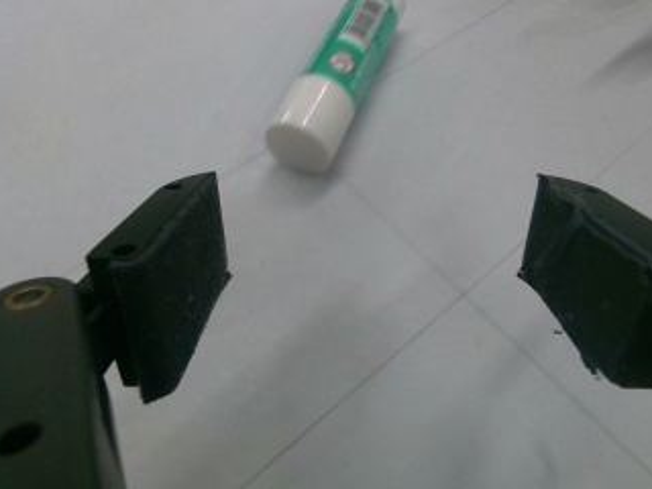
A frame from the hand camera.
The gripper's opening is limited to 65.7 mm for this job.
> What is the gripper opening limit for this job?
65.7 mm
> Which is more close to camera, the glue stick located at column 339, row 86 or the spot at column 608, row 210?
The spot at column 608, row 210 is closest.
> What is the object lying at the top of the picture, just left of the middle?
A green and white glue stick
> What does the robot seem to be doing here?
It seems to be moving its open gripper towards a glue stick, perhaps to pick it up.
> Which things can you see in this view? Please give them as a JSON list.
["glue stick", "left gripper finger", "right gripper finger", "white surface with thin lines"]
